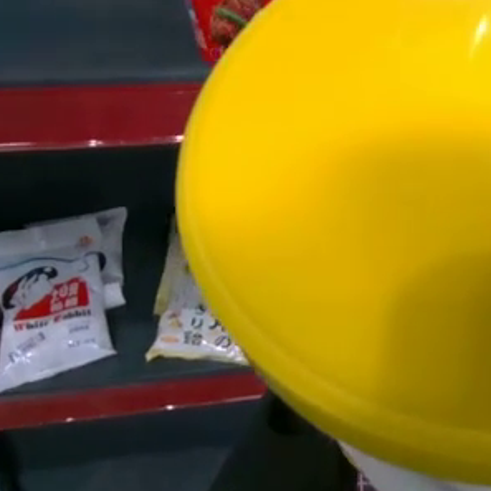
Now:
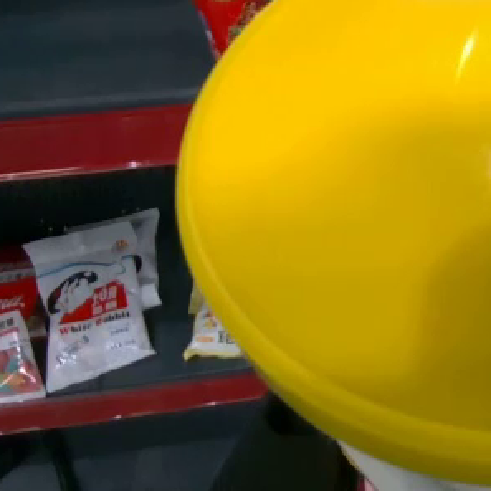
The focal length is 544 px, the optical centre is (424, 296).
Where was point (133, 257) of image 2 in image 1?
[97, 254]
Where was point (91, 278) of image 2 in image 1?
[51, 274]
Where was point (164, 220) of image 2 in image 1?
[132, 221]
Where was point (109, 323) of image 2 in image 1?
[69, 320]
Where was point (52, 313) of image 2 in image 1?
[6, 308]
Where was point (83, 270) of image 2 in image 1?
[43, 265]
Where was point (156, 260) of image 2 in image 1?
[121, 259]
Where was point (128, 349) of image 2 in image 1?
[87, 348]
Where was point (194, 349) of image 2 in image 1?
[158, 350]
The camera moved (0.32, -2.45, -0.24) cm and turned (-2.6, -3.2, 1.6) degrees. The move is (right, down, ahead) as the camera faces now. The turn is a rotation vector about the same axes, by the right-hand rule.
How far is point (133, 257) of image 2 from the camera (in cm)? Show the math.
In image 1: (97, 254)
Lens distortion: small
Corrected for the turn = (97, 254) rotated by (2.6, 3.2, -1.6) degrees = (134, 239)
Parallax in y = 239 - 257 = -18 px
Pixels from centre = 239 - 296 = -57 px
Depth = (focal length * move down - pixels from centre * move ahead) / parallax = (544 * (-2.45) - (-57) * (-0.24)) / (-18) = (-1332.8 - 13.68) / (-18) = -1346.48 / (-18) = 74.8 cm
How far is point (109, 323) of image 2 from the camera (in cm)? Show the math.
In image 1: (69, 320)
Lens distortion: small
Corrected for the turn = (69, 320) rotated by (2.6, 3.2, -1.6) degrees = (112, 304)
Parallax in y = 304 - 323 = -19 px
Pixels from centre = 304 - 296 = 8 px
Depth = (focal length * move down - pixels from centre * move ahead) / parallax = (544 * (-2.45) - 8 * (-0.24)) / (-19) = (-1332.8 - (-1.92)) / (-19) = -1330.88 / (-19) = 70.0 cm
